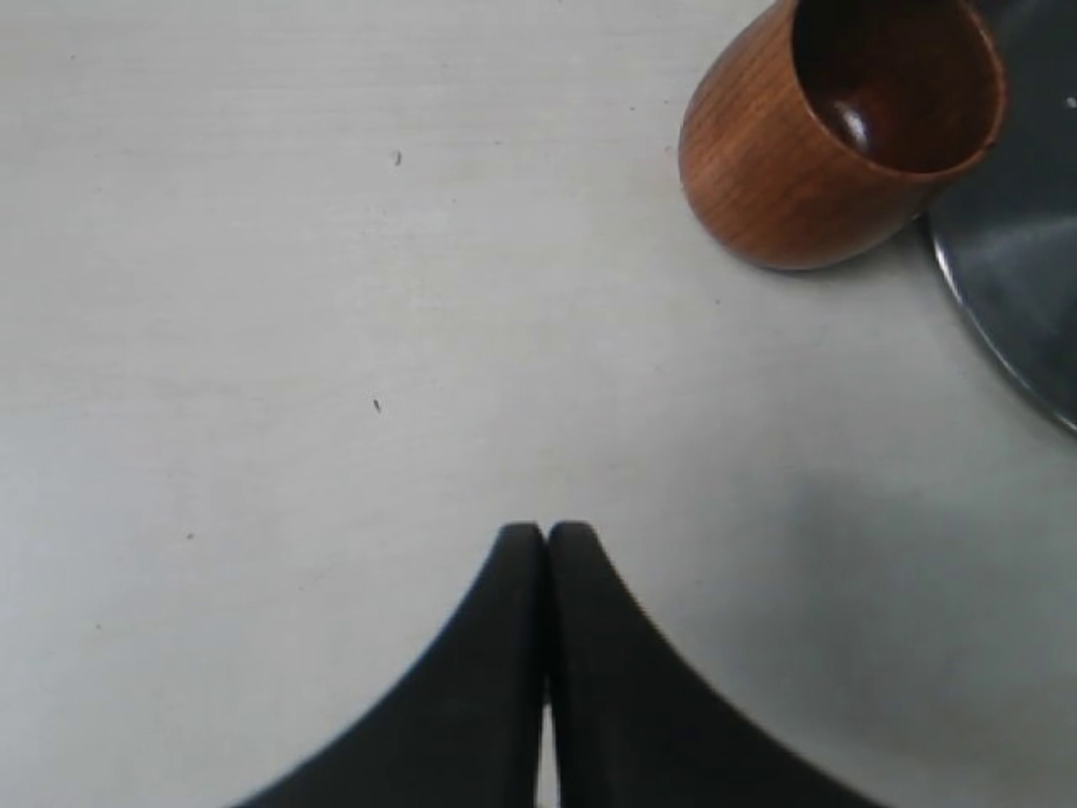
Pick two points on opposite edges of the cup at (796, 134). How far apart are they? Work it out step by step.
Physical size: about 8.5 cm
Opposite edges: (682, 134), (997, 134)
Size in the image = 997 - 682 = 315 px
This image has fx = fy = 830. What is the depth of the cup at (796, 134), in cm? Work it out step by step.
Depth = focal length * physical size / size in the image = 830 * 8.5 / 315 = 22.4 cm
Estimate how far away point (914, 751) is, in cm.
25.7
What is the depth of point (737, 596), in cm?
25.5
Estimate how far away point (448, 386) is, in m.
0.25
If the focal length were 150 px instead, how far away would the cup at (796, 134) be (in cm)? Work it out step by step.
Depth = focal length * physical size / size in the image = 150 * 8.5 / 315 = 4.0 cm
